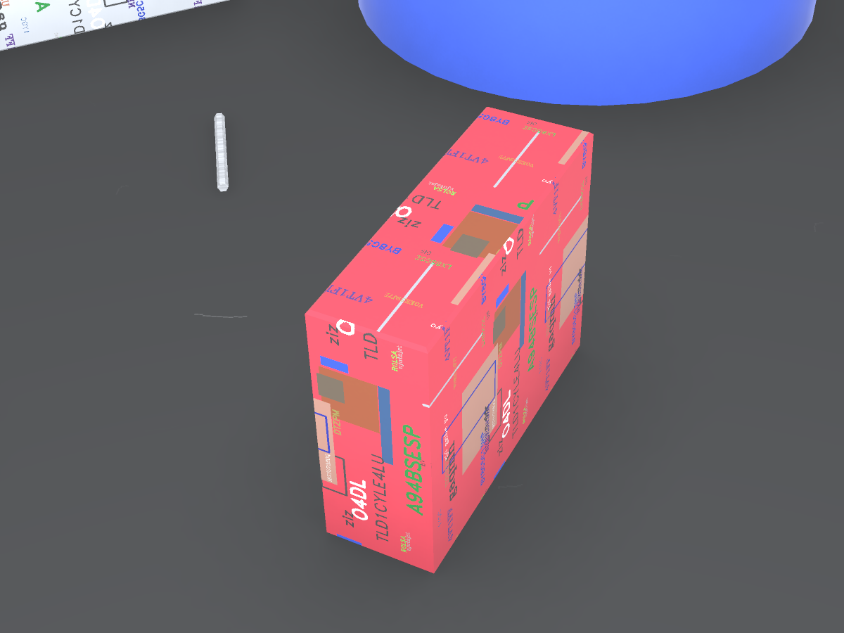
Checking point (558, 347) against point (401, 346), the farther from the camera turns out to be point (558, 347).
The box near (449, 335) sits twenty-eight centimetres from the camera.
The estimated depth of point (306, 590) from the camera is thirty-one centimetres.
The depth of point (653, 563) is thirty-one centimetres.
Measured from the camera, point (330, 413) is twenty-nine centimetres away.
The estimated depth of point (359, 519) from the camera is thirty-one centimetres.
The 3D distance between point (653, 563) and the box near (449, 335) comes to eight centimetres.
